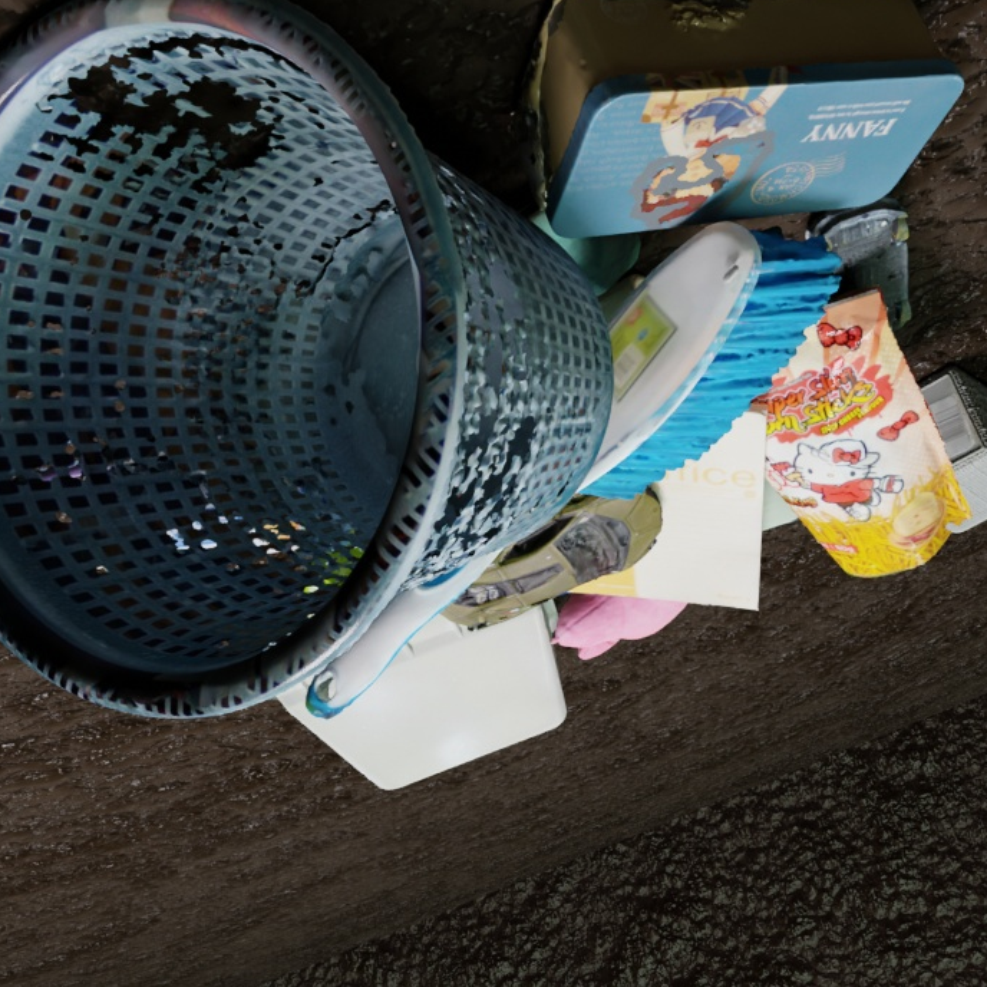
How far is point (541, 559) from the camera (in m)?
0.794
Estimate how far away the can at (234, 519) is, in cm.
70.4
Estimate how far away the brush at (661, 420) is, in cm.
60.8
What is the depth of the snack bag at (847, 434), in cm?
78.8
